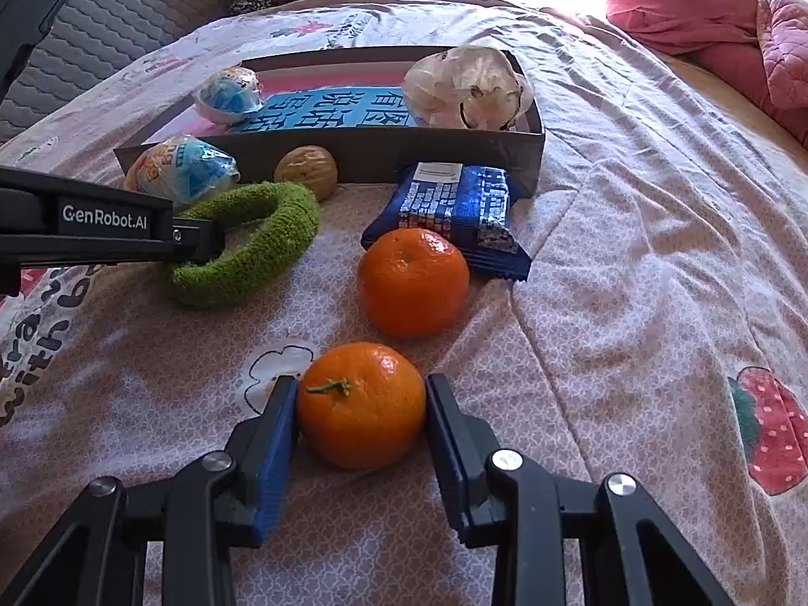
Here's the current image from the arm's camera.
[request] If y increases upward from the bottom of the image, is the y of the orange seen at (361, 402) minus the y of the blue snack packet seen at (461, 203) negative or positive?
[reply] negative
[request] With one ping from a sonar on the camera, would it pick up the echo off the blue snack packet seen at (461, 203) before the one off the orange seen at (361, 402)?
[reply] no
